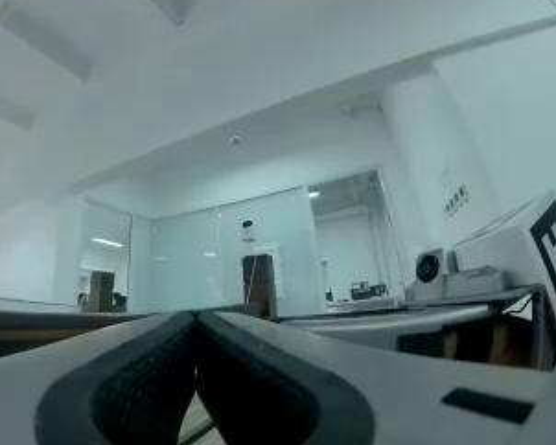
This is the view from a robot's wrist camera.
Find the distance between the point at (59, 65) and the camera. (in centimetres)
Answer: 239 centimetres
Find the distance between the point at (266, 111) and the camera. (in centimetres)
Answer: 194 centimetres
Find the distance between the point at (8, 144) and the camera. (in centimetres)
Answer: 334 centimetres
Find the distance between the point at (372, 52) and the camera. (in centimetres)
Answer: 170 centimetres
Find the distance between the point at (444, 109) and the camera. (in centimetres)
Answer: 177 centimetres
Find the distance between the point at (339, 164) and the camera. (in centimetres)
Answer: 390 centimetres
